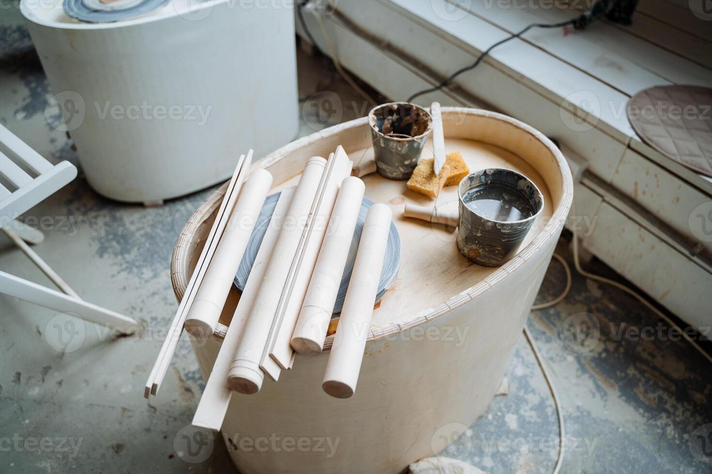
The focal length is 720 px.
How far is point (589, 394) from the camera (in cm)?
144.2
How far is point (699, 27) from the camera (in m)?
1.635
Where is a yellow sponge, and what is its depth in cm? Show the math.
Pixel: (428, 178)
Edge pixels: (408, 187), (449, 168)
Size in pixels = sqrt((449 - 408)^2 + (187 - 168)^2) = 45 px
True size ≈ 7.5 cm
Distance = focal length * true size / size in pixels = 720 * 7.5 / 45 = 120.0 cm
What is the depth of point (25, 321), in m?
1.562
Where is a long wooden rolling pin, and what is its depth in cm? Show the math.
Pixel: (274, 284)
Edge pixels: (238, 391), (317, 156)
Size in pixels = sqrt((317 - 238)^2 + (391 - 156)^2) = 248 px
True size ≈ 32.2 cm
Distance = focal length * true size / size in pixels = 720 * 32.2 / 248 = 93.5 cm
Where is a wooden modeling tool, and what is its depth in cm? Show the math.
Pixel: (197, 275)
Edge pixels: (146, 397), (251, 150)
Size in pixels = sqrt((251 - 146)^2 + (397 - 150)^2) = 268 px
True size ≈ 35.7 cm
Distance = focal length * true size / size in pixels = 720 * 35.7 / 268 = 95.9 cm
